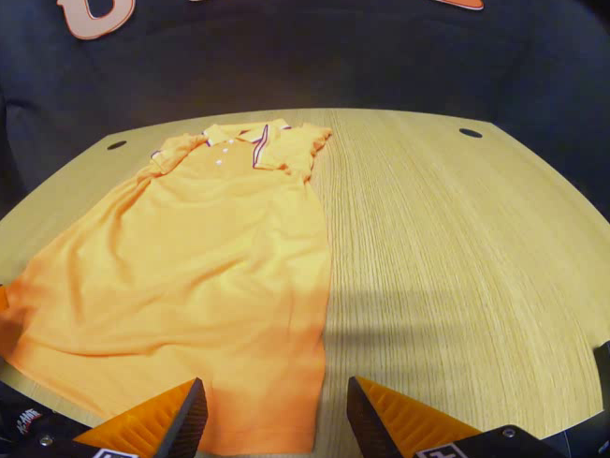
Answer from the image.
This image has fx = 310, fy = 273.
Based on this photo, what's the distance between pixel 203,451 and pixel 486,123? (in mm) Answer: ~855 mm
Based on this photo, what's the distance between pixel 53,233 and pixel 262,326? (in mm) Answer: ~348 mm
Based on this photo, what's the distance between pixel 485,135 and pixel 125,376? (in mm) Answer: ~727 mm
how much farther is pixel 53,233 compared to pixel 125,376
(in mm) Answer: ~152 mm
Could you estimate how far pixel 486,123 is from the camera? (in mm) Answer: ~620 mm
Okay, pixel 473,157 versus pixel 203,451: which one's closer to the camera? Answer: Pixel 203,451
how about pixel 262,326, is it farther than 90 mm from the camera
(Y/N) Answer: Y
